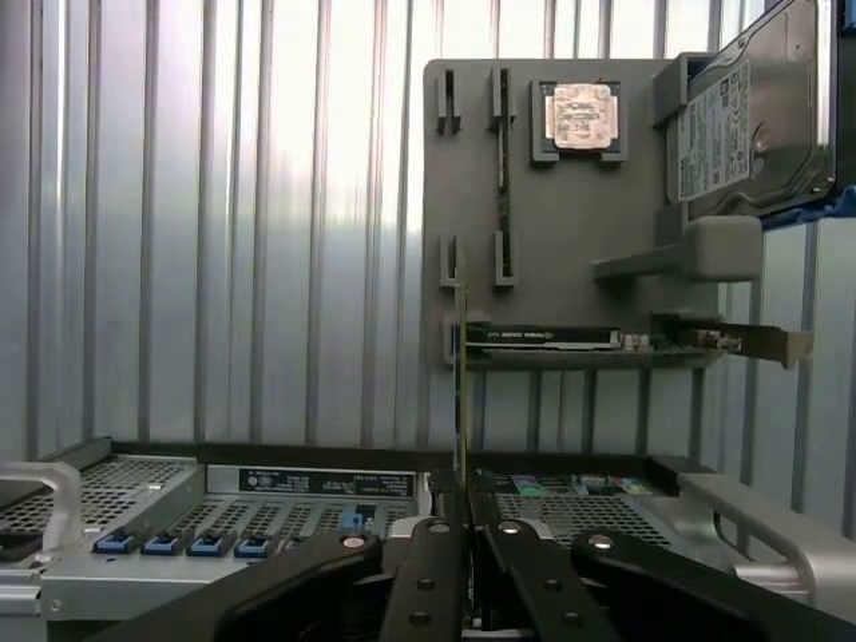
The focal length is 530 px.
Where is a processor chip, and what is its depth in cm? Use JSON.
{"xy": [583, 107], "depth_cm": 35.1}
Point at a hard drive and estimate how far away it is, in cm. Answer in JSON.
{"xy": [753, 133], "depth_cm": 26.8}
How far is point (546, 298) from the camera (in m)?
0.365
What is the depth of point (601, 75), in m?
0.364
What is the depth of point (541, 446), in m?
0.377
